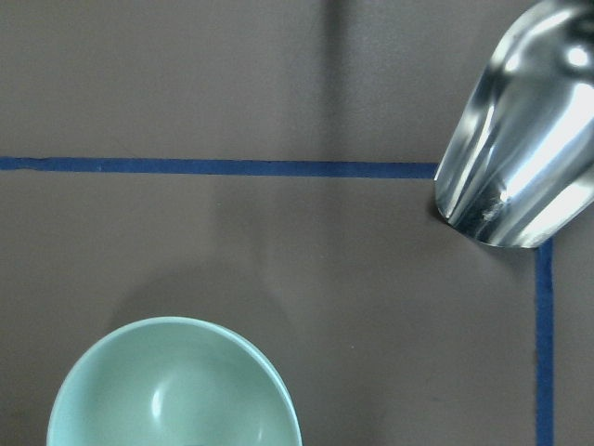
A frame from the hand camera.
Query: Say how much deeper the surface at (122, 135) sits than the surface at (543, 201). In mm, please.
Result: 52
